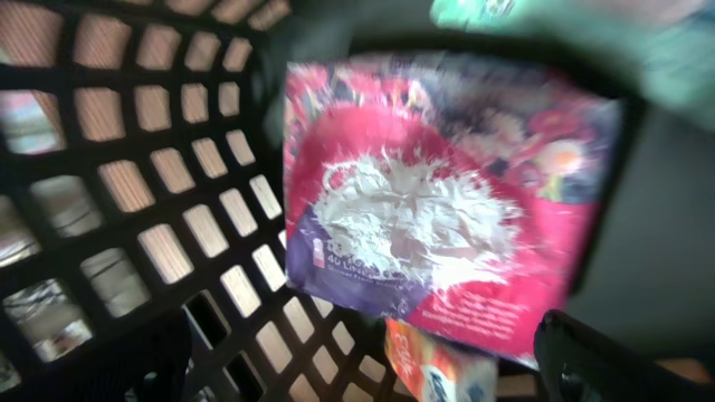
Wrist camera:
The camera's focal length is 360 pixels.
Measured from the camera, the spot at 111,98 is 6.0in away.
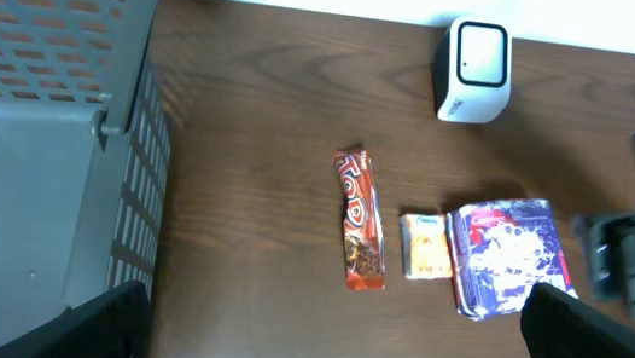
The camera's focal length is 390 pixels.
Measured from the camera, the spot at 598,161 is 22.2in away.
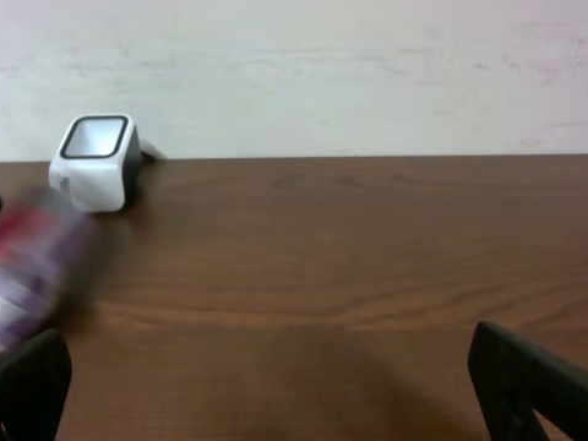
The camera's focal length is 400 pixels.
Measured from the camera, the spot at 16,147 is 22.8in away.
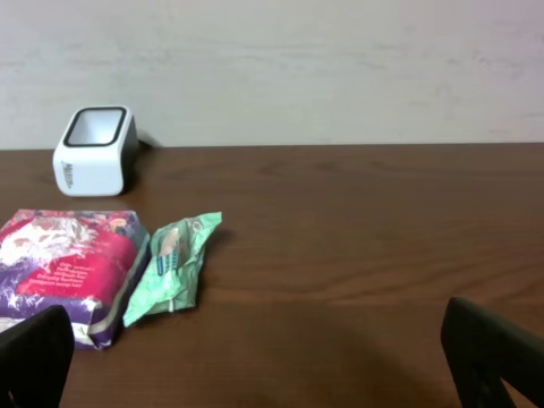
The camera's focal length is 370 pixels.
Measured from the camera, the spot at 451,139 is 24.0in away.
